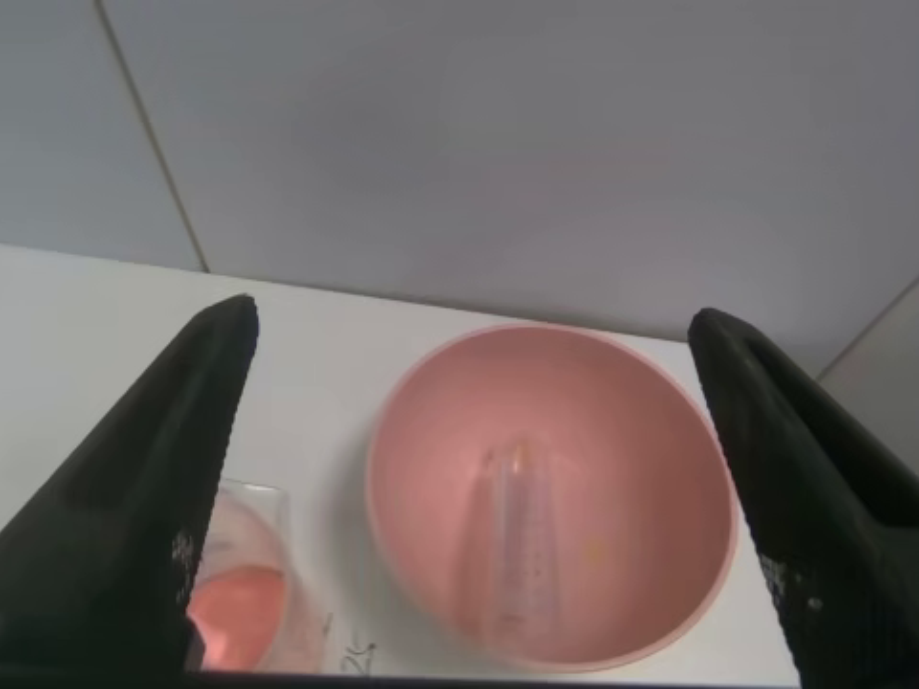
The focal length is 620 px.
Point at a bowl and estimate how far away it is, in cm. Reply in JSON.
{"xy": [546, 383], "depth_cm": 31.3}
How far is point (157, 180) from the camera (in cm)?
34.7
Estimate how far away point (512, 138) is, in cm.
28.6
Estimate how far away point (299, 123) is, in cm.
29.9
